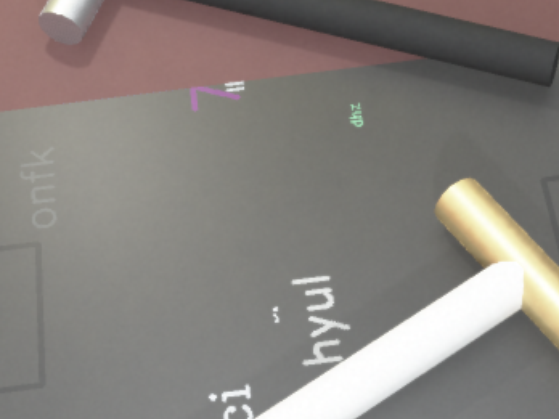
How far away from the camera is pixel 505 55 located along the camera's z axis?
86.1 cm

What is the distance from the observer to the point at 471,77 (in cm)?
88.2

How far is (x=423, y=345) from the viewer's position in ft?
2.515

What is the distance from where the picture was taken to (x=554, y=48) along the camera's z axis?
2.813 feet

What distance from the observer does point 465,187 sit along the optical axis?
2.661 ft

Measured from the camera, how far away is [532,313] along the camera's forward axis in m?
0.782

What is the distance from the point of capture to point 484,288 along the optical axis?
0.780 metres

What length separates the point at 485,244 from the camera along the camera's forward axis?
796 mm
